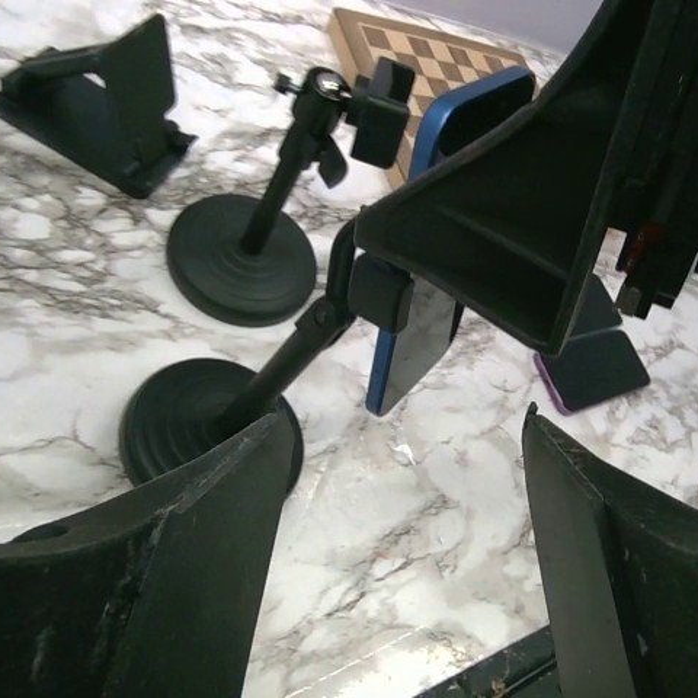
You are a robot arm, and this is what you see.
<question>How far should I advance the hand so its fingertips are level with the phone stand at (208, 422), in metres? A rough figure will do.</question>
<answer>0.12 m</answer>
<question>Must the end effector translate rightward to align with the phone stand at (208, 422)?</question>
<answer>nope</answer>
